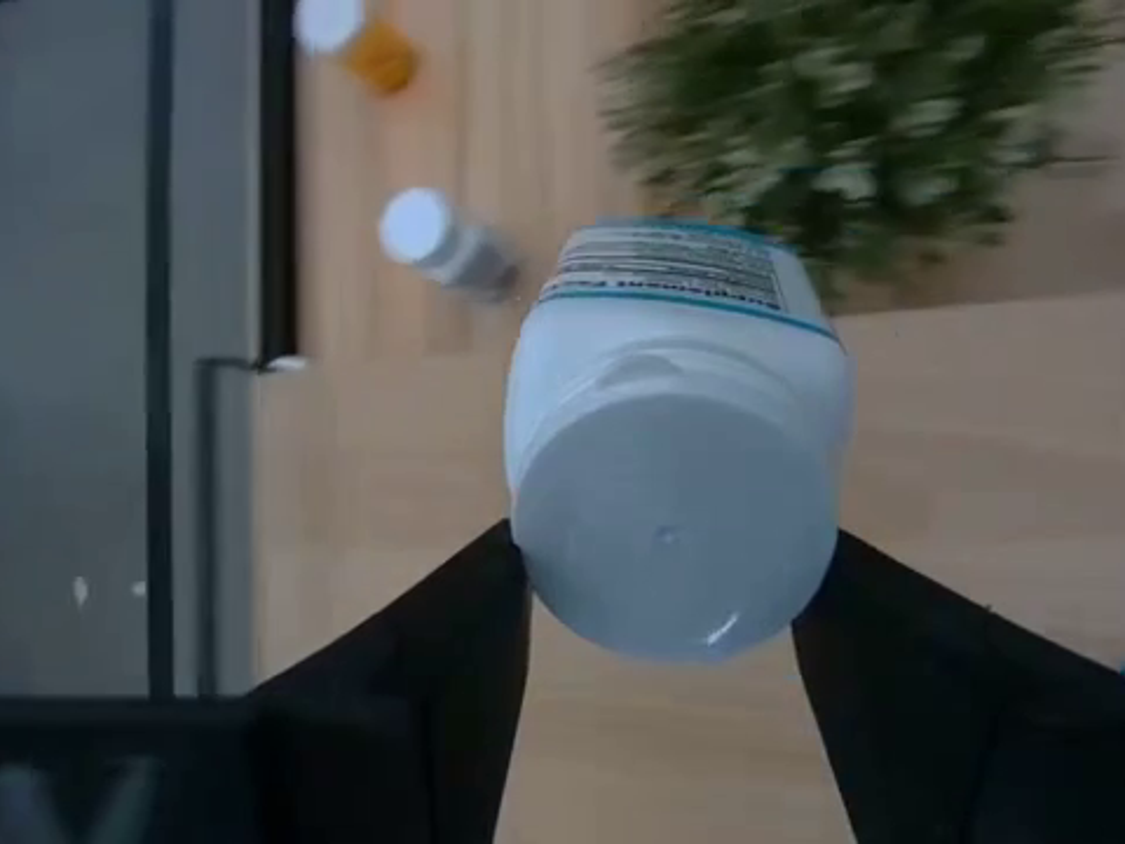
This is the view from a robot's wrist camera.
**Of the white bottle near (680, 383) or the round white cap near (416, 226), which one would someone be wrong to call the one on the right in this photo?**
the round white cap

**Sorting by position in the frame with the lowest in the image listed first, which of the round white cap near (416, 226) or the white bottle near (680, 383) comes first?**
the white bottle

